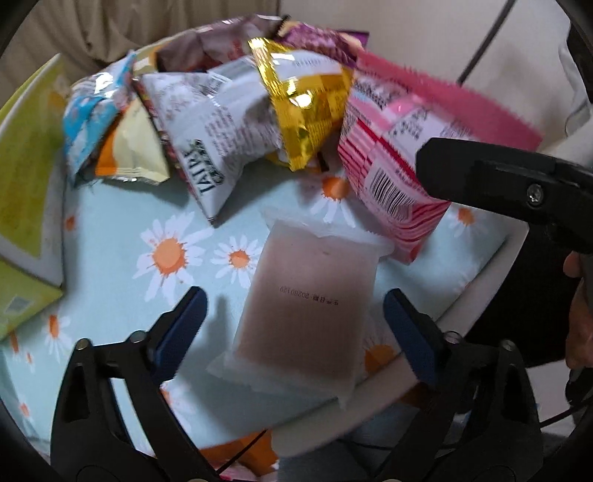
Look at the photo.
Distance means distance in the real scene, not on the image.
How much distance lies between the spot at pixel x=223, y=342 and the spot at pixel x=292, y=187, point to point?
Just about 13.3 cm.
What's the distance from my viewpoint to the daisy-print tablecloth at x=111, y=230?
Estimated at 15.7 cm.
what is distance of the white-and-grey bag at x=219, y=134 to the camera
About 12.8 cm from the camera.
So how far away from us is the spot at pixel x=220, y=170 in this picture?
About 14.0 cm from the camera.
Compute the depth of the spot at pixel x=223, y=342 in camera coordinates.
13.3 cm from the camera.
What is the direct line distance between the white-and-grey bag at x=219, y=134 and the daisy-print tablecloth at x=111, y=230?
Just about 13.7 cm.
